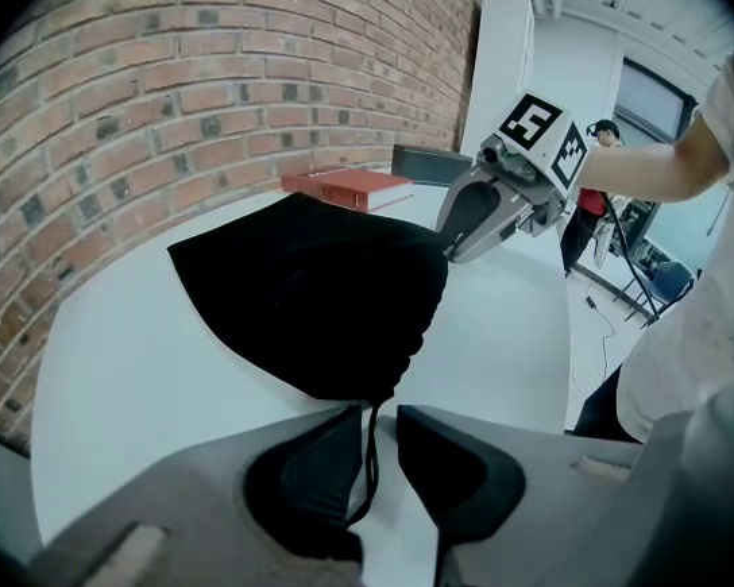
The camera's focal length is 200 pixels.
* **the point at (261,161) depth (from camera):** 0.402 m
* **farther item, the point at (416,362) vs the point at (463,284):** the point at (463,284)
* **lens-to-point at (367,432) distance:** 0.111 m
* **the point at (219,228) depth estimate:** 0.271 m
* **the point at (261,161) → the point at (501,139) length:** 0.472 m
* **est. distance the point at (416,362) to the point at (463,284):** 0.114 m
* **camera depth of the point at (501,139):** 0.159 m
